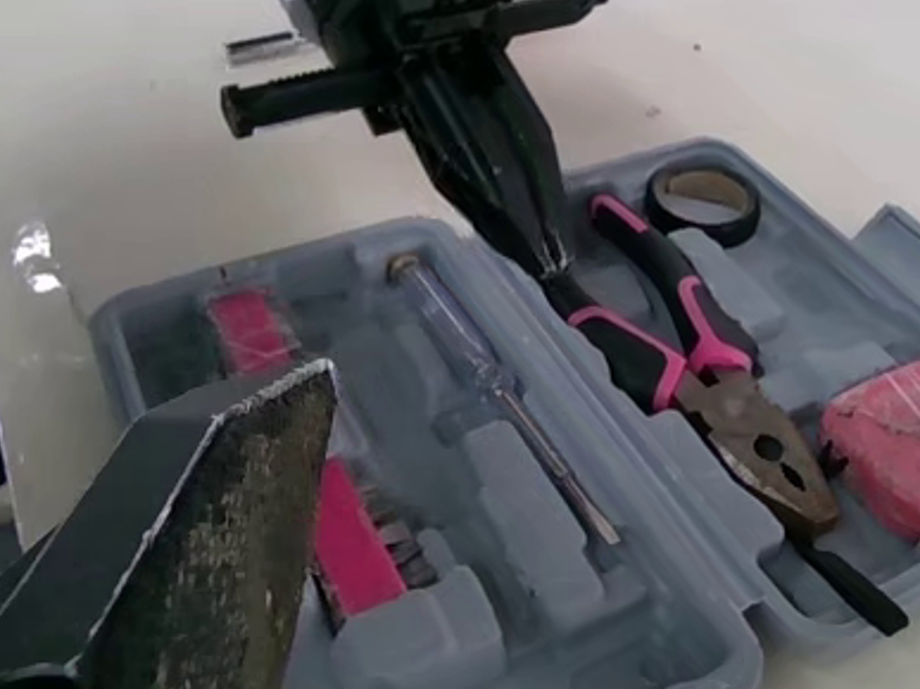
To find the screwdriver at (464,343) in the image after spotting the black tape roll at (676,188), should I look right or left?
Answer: left
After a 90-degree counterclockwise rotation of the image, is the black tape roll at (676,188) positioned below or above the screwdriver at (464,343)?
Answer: above
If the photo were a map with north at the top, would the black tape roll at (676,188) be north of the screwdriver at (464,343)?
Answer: yes
